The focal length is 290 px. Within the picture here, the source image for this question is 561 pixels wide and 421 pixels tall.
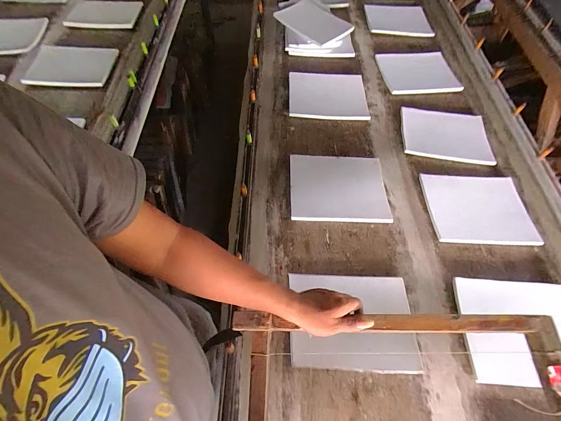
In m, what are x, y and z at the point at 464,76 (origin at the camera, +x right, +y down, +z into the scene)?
(0.643, -0.469, 1.016)

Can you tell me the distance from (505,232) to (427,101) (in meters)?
0.508

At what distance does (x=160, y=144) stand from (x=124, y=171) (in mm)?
1121

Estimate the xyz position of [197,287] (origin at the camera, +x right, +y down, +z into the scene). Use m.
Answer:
(-0.129, 0.120, 0.454)

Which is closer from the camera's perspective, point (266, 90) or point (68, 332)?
point (68, 332)

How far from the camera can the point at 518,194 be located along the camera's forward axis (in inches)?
31.83

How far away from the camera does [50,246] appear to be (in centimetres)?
24.0

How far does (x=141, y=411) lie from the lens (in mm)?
306

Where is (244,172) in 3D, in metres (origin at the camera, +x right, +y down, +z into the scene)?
(-0.105, -0.110, 0.844)

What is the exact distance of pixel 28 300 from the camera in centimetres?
21.4

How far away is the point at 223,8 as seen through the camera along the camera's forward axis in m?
2.039

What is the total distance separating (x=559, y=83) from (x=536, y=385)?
1.223m

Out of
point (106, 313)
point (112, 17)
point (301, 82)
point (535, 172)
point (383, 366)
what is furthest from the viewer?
point (112, 17)

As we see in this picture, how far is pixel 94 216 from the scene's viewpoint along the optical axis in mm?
297

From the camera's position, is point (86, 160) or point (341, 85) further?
point (341, 85)

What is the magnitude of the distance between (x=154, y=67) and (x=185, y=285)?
0.841 m

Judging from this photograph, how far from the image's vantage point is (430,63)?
3.443 ft

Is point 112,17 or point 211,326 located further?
point 112,17

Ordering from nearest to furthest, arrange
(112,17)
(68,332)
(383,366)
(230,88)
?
(68,332), (383,366), (112,17), (230,88)

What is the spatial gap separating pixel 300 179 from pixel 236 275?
0.424m

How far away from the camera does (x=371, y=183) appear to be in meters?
0.821

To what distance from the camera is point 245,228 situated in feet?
2.410

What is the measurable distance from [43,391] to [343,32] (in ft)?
3.940
